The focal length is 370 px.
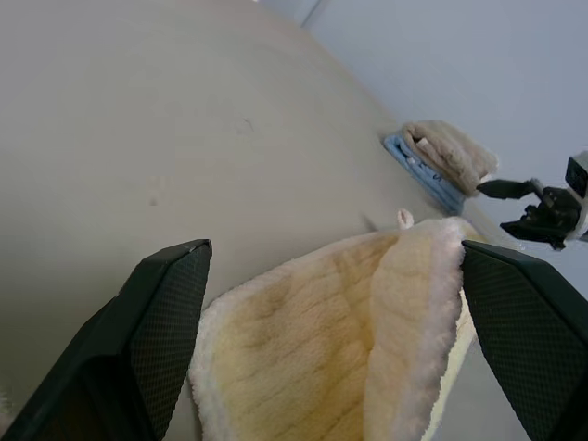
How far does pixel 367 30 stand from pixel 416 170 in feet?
1.554

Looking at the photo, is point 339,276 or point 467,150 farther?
point 467,150

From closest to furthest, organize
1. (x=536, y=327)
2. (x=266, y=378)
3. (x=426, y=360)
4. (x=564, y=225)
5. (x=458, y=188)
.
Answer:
1. (x=536, y=327)
2. (x=426, y=360)
3. (x=266, y=378)
4. (x=564, y=225)
5. (x=458, y=188)

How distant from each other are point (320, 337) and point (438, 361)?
0.274 ft

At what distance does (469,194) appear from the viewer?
0.524 metres

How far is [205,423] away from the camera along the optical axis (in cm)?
11.6

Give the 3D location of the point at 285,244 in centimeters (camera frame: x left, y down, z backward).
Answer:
(0.5, 1.4, -21.9)

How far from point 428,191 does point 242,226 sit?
41.3cm

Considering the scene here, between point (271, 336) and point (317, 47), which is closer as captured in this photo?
point (271, 336)

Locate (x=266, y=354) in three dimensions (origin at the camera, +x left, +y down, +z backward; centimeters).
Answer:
(1.1, 5.4, -14.6)

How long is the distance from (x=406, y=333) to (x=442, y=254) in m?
0.024

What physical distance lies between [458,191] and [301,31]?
20.73 inches

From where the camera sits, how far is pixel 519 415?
7.3 cm

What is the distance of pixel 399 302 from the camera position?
0.348 feet

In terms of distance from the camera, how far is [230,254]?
0.183 m

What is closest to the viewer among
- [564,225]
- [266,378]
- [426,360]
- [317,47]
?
[426,360]

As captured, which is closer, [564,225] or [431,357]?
[431,357]

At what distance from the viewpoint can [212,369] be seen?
0.130 meters

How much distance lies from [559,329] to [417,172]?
1.678 feet

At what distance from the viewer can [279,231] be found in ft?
0.740

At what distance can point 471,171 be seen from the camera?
1.673 ft

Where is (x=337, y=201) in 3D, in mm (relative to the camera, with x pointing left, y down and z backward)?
(-36, -16, -310)

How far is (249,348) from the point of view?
143mm
